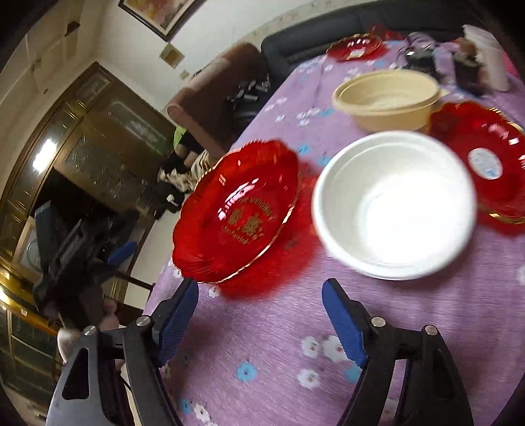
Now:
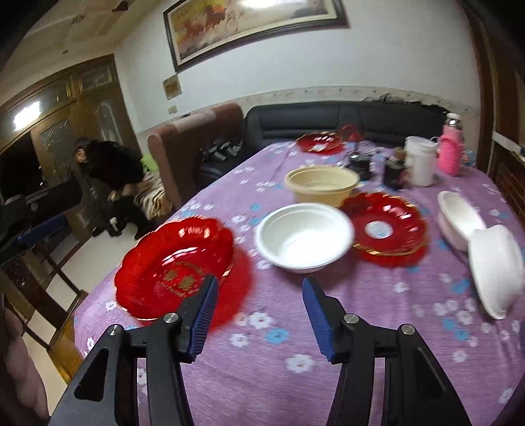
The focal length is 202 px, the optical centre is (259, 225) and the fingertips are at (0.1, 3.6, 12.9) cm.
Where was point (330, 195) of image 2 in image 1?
[406, 114]
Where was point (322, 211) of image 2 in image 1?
[412, 142]
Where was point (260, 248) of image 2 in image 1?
[320, 231]
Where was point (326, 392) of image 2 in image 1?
out of view
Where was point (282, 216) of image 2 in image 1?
[349, 161]
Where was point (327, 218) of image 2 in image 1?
[420, 153]
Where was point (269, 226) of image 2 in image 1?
[333, 183]
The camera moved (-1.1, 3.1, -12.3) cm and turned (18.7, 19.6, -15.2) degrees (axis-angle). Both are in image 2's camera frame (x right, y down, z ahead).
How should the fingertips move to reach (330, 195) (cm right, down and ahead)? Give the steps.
Match in image 1: (406, 114)
Lens distortion: too large to triangulate
Depth by eye ~ 32.3 cm
Right of the camera ~ 12.0 cm
Down from the camera ~ -5.1 cm
Offset = (right, down, depth) - fingertips = (12.0, -5.1, 32.3) - (0.1, 3.6, 12.9) = (11.9, -8.7, 19.4) cm
If I closed now, would that point be between the fingertips? no
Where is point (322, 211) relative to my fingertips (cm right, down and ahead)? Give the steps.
Match in image 1: (412, 142)
Lens distortion: too large to triangulate
Depth by eye ~ 30.0 cm
Right of the camera ~ 9.8 cm
Down from the camera ~ -2.3 cm
Offset = (right, down, depth) - fingertips = (9.8, -2.3, 30.0) - (0.1, 3.6, 12.9) = (9.7, -5.9, 17.1) cm
If I closed now, would that point be between the fingertips? no
